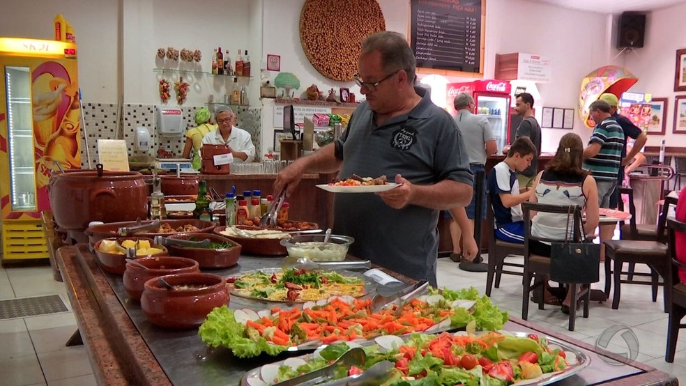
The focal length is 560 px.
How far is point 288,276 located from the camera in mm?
1666

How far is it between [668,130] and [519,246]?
755 centimetres

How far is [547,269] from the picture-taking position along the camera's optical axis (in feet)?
13.4

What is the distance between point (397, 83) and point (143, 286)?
1298 millimetres

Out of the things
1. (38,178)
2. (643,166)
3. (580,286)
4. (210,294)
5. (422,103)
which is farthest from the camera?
(643,166)

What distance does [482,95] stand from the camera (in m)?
8.68

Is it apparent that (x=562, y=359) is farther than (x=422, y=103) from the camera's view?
No

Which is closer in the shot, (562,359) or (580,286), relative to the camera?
(562,359)

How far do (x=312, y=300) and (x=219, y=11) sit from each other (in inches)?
268

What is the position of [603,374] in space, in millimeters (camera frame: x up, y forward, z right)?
(-345, 1057, 495)

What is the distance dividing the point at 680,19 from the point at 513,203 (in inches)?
309

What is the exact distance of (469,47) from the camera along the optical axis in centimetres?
891

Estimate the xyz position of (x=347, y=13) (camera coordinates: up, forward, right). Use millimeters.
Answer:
(2517, 7789, 64)

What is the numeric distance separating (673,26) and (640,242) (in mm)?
7340

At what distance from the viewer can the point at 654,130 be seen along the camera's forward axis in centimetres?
1049

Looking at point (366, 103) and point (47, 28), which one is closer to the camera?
point (366, 103)

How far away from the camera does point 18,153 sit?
5.79m

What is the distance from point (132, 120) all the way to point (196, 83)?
38.7 inches

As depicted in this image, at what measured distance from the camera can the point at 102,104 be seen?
689 cm

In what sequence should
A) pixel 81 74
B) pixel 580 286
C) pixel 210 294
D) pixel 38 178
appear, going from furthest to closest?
pixel 81 74, pixel 38 178, pixel 580 286, pixel 210 294

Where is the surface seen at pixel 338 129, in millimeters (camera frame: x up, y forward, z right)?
(588, 5121, -42)

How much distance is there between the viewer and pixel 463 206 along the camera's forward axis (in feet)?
7.43

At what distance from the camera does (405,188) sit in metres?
1.85
